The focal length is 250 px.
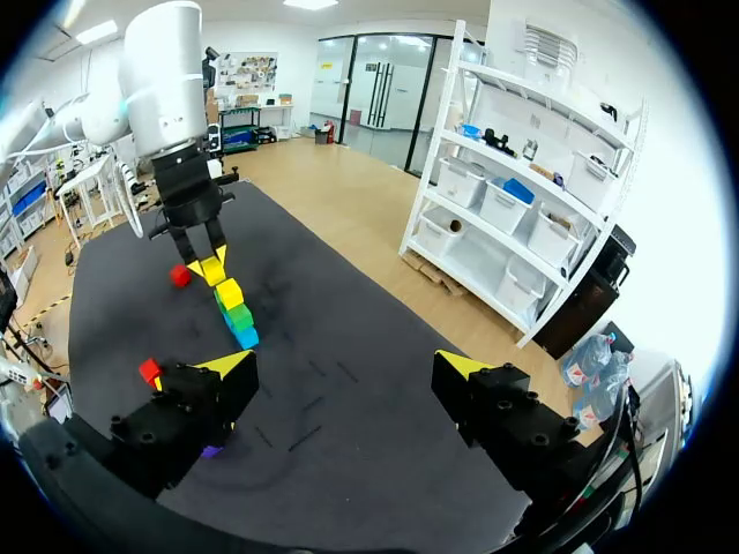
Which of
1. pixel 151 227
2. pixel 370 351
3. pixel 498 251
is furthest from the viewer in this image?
pixel 498 251

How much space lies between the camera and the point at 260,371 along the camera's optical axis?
32.8cm

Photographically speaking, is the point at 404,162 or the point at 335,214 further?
the point at 404,162

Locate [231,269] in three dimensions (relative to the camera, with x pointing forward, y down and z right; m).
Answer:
(0.475, 0.002, -0.258)

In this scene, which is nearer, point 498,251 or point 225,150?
point 498,251

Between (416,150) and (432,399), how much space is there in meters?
3.491

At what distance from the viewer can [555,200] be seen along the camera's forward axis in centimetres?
114.8

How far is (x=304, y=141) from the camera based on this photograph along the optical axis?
390.1cm

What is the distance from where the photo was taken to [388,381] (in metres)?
0.350

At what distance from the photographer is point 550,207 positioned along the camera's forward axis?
1.192 m

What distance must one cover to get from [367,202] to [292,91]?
116.54 inches

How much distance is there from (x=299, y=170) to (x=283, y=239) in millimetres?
2599

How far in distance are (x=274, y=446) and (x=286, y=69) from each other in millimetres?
4730

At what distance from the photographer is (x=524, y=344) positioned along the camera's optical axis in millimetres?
1303

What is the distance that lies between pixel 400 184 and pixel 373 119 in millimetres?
1371

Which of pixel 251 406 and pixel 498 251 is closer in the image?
pixel 251 406

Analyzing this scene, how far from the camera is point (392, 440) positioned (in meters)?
0.278

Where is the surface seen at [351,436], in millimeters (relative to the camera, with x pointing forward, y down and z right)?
(277, 230, -2)

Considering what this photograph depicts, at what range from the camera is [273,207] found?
0.681 metres

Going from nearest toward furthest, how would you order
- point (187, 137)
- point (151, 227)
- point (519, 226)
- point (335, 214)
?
point (187, 137) → point (151, 227) → point (519, 226) → point (335, 214)

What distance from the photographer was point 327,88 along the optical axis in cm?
351.1

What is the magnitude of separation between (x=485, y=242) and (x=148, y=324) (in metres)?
2.045

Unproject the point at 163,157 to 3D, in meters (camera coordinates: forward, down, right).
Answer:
(0.190, -0.125, -0.212)
